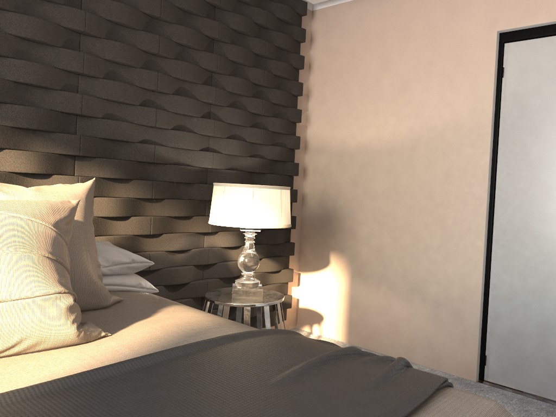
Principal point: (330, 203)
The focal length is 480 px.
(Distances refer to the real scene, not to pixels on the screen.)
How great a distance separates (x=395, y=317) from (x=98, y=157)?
2.06 metres

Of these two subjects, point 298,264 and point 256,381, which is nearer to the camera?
point 256,381

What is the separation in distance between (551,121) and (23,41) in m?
2.68

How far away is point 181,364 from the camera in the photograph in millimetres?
1176

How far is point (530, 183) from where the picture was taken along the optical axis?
274cm

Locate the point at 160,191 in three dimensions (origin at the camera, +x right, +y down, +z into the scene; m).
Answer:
(-0.95, -0.07, 2.69)

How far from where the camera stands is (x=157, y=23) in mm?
2647

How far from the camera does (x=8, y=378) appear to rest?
1.09 metres

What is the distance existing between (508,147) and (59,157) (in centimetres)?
241

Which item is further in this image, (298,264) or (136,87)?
(298,264)

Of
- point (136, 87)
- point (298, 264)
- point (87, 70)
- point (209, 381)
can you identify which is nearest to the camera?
point (209, 381)

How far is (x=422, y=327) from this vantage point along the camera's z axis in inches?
122

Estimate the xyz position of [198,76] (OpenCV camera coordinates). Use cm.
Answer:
(-78, -76, 285)

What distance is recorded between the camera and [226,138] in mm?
3055

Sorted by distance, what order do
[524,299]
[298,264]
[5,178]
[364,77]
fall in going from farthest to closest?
1. [298,264]
2. [364,77]
3. [524,299]
4. [5,178]

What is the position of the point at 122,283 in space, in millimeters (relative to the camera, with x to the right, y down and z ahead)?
(-889, 342, 2045)

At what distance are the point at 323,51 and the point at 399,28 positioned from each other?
0.67m

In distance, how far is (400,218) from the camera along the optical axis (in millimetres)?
3210

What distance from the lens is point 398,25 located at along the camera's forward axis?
128 inches

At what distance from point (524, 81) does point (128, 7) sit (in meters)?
2.21

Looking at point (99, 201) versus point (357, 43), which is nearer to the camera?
point (99, 201)

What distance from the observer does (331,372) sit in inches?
47.8

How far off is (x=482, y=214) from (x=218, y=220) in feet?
5.06
